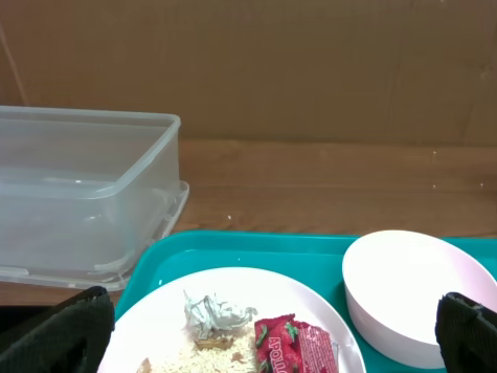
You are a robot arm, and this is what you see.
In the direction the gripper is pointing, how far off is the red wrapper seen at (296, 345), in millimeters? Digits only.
84
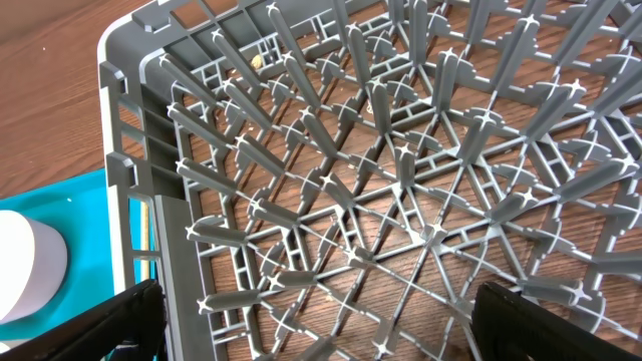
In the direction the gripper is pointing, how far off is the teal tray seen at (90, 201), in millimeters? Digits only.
263
